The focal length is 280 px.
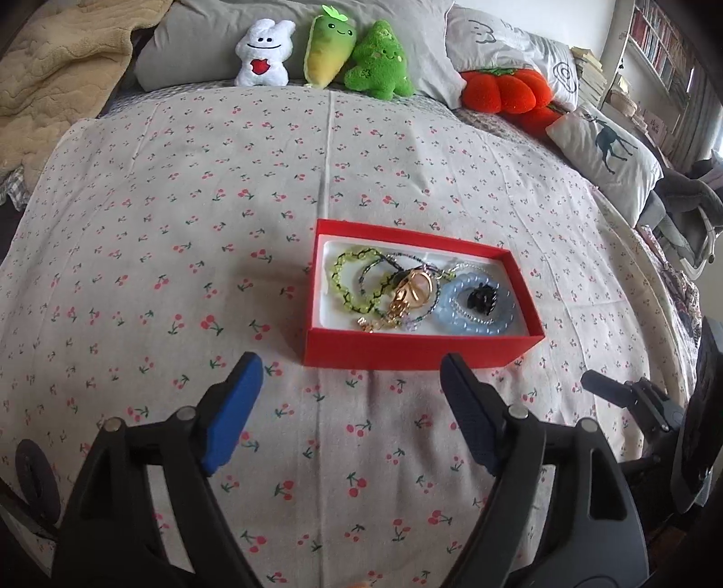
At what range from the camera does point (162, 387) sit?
15.0cm

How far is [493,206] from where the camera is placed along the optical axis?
358 mm

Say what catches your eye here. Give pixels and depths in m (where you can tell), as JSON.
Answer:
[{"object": "red pumpkin cushion", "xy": [503, 89], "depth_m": 0.554}, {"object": "green bead bracelet", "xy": [350, 283]}, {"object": "red box", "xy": [406, 349], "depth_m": 0.168}, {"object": "beige blanket", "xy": [49, 76]}, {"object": "pale blue bead bracelet", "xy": [475, 313]}, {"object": "deer pillow", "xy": [611, 154]}]

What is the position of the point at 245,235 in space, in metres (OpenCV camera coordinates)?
(-0.095, -0.045, 0.239)

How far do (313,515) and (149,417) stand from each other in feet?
0.41

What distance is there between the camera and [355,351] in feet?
0.55

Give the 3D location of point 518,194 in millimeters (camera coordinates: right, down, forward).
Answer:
(286, -153, 390)

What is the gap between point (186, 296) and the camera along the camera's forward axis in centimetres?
19.0

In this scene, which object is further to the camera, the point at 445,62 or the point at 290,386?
the point at 445,62

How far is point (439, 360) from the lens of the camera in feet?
0.61

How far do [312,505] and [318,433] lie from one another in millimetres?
50

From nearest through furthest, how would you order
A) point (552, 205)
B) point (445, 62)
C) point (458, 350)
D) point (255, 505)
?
point (255, 505), point (458, 350), point (552, 205), point (445, 62)

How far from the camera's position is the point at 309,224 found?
0.853ft

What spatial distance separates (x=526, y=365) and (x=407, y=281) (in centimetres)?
14.7

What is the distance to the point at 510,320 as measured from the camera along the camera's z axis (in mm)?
195

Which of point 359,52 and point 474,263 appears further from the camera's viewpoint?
point 359,52

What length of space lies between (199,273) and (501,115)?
921 millimetres

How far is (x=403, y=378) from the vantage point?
0.636 ft
